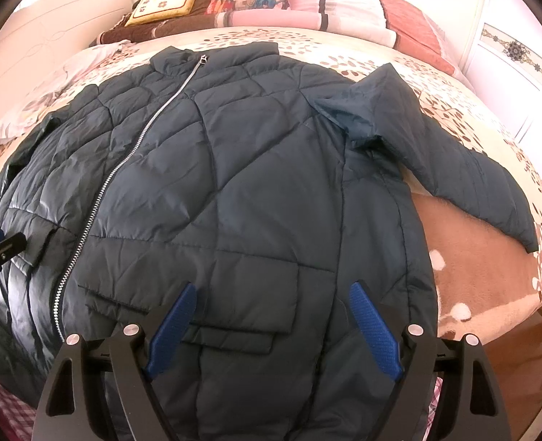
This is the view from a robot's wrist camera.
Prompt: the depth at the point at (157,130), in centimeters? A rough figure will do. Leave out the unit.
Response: 22

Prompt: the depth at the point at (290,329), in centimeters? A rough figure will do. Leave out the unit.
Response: 12

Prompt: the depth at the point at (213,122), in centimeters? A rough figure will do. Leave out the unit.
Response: 21

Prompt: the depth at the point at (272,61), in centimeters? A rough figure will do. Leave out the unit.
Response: 31

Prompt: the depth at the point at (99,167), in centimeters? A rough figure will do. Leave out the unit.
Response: 18

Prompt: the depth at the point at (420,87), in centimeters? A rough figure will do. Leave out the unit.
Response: 40

